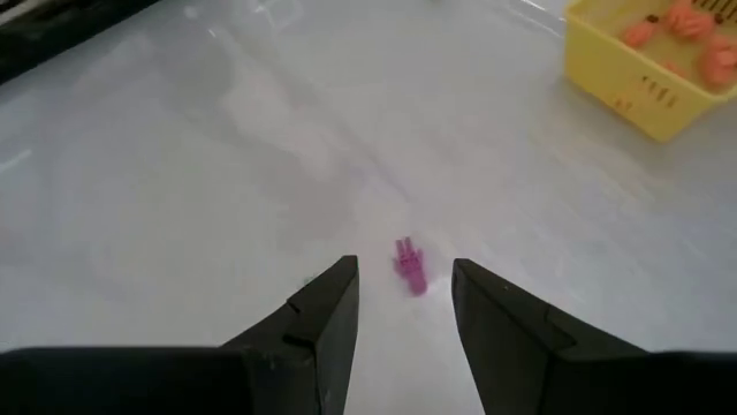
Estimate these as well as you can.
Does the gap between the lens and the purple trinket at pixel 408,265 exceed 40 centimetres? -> No.
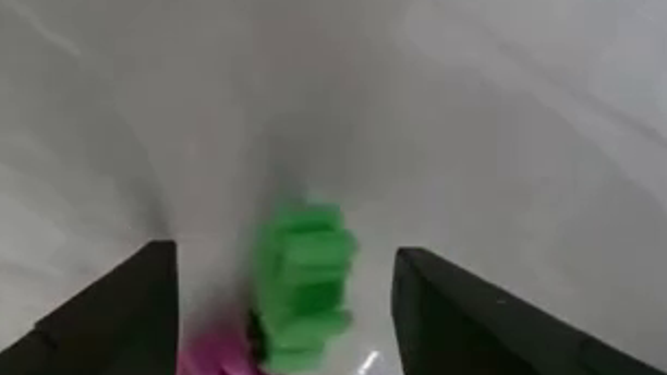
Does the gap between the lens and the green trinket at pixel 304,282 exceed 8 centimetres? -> Yes.
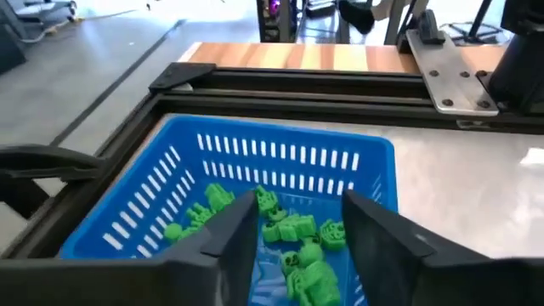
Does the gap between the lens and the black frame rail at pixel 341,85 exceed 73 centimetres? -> No.
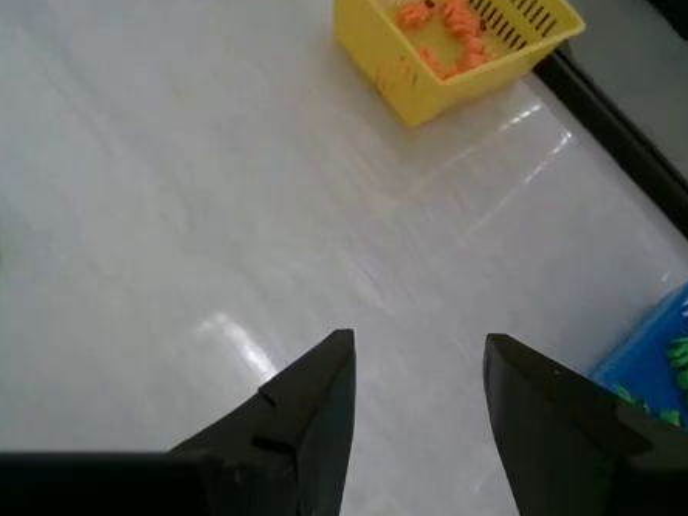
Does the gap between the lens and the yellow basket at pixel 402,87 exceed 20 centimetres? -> Yes.
